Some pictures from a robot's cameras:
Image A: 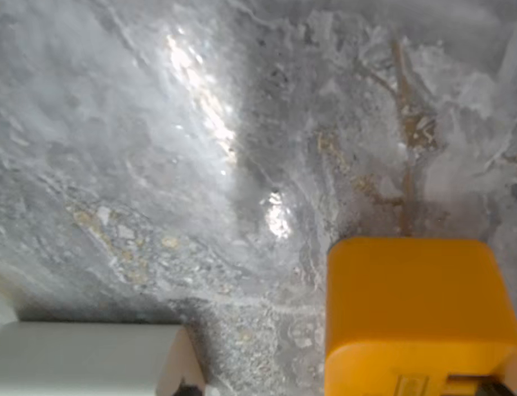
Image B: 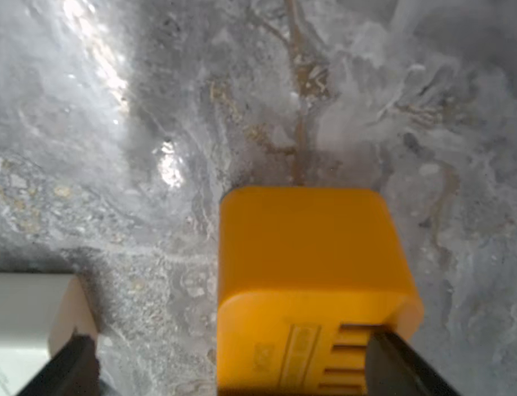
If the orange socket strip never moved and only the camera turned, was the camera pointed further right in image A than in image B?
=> no
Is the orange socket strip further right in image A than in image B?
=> yes
